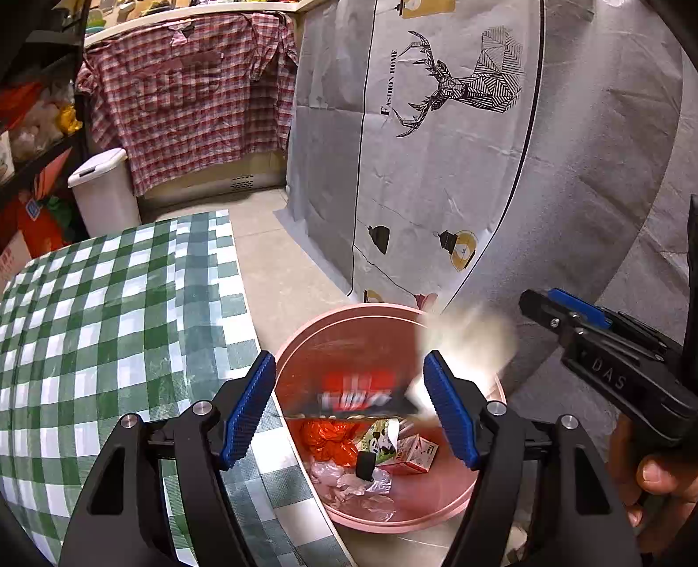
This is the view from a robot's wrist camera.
The plaid shirt at pixel (186,94) lies at roughly 63.6 cm from the camera.
The vector from the spot at pixel (351,508) to the panda carton at pixel (386,443) has a length of 12.6 cm.
The z-distance from the camera to the small red-and-white box at pixel (417,456) is 30.6 cm.
